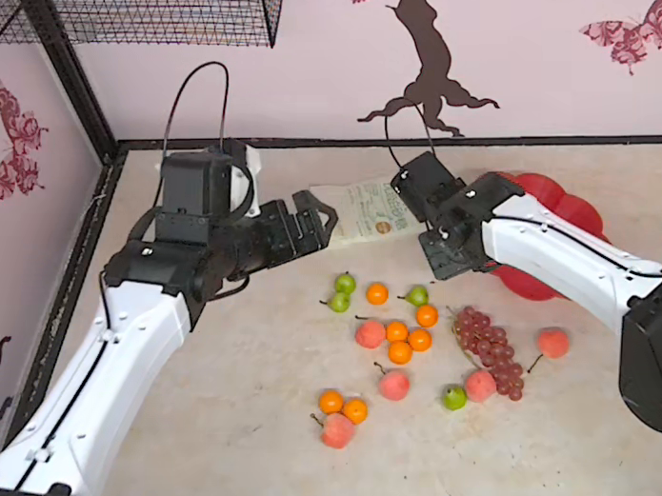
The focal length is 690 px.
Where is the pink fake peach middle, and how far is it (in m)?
(393, 385), 0.906 m
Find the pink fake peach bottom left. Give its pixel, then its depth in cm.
(337, 431), 86.7 cm
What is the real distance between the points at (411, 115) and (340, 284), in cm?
36.6
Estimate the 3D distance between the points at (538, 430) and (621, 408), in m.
0.116
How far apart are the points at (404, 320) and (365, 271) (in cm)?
10.3
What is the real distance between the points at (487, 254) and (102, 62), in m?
0.928
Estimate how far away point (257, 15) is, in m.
0.857
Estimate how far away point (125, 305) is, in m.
0.536
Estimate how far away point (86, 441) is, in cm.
44.8
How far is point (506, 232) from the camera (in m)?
0.675
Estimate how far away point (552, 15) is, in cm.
109.2
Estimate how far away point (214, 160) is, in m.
0.638
